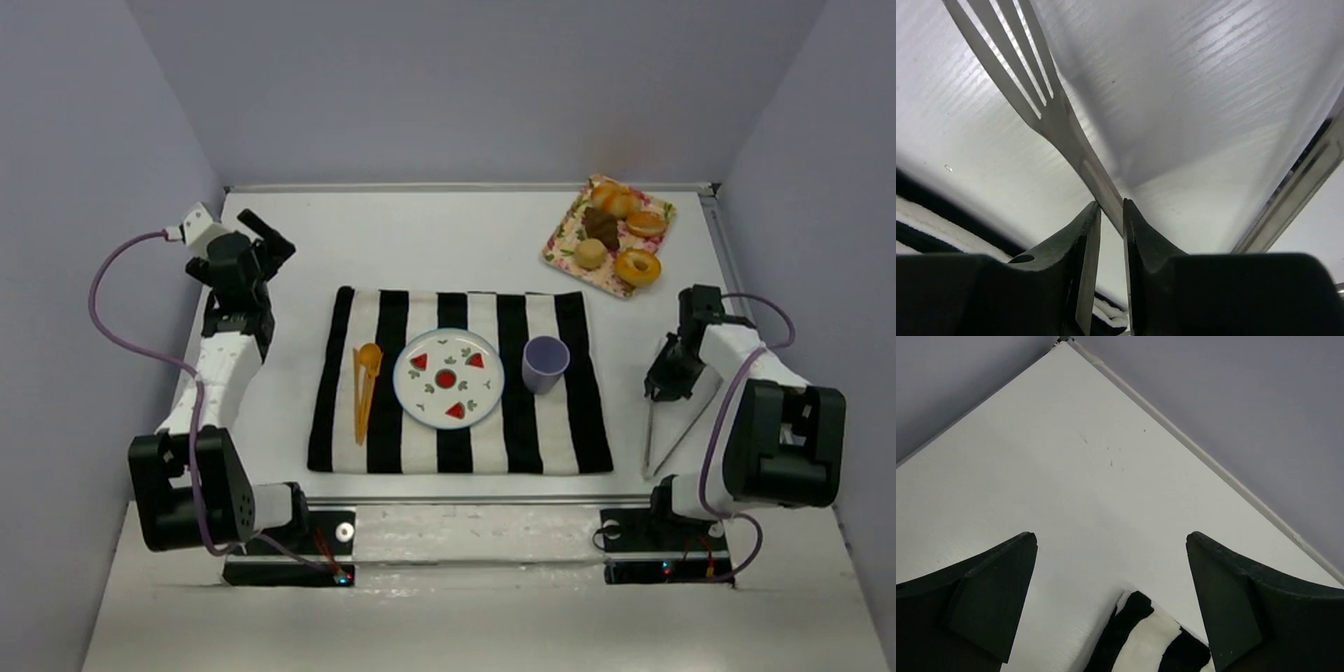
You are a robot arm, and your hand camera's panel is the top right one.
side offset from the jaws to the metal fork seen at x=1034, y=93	Left by 34 mm.
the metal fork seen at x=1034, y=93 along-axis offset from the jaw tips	26 mm.
